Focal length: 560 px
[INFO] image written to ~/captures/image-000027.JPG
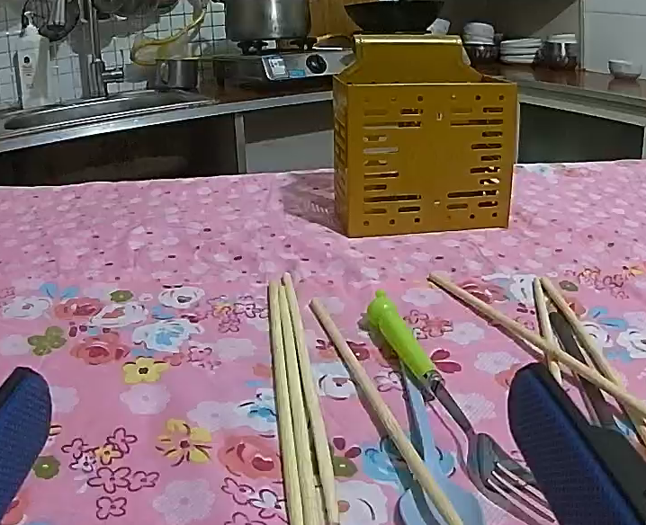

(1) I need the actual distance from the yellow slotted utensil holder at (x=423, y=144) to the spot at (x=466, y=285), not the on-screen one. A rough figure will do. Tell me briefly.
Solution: ~134 millimetres
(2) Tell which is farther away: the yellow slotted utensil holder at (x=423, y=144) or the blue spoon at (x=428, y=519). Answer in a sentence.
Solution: The yellow slotted utensil holder sits farther back.
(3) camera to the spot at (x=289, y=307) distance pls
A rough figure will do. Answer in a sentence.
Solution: That's 362 millimetres.
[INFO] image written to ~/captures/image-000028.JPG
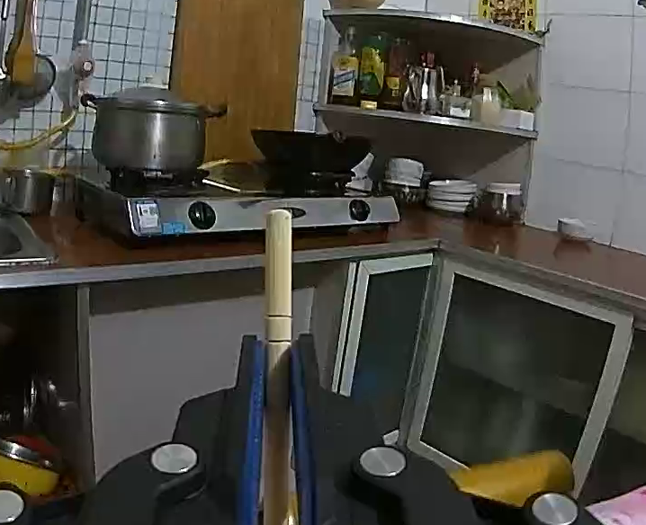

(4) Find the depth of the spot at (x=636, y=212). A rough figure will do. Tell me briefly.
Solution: Roughly 1529 millimetres.
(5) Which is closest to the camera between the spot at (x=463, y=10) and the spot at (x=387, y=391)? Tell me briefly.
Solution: The spot at (x=387, y=391), it seems.
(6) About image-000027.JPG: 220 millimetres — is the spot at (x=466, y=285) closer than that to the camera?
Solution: Nope
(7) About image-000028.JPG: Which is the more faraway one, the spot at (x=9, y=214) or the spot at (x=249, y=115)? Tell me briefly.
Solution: The spot at (x=249, y=115), by depth.
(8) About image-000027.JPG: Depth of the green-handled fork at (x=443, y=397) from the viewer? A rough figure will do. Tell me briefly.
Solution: 276 millimetres or so.
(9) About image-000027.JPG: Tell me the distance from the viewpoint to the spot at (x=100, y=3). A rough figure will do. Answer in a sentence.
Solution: The depth is 1317 millimetres.
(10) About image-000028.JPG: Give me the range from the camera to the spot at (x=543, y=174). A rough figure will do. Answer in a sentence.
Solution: The depth is 1755 millimetres.
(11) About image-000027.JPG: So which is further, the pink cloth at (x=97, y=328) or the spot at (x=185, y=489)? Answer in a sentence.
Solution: That's the pink cloth at (x=97, y=328).
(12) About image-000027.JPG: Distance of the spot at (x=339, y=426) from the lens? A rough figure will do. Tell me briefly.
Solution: 260 millimetres.
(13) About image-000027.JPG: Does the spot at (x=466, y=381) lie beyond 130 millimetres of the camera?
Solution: Yep
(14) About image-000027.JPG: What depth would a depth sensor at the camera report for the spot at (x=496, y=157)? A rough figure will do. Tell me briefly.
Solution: Approximately 466 millimetres.
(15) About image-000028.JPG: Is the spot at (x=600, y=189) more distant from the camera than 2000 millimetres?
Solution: Nope
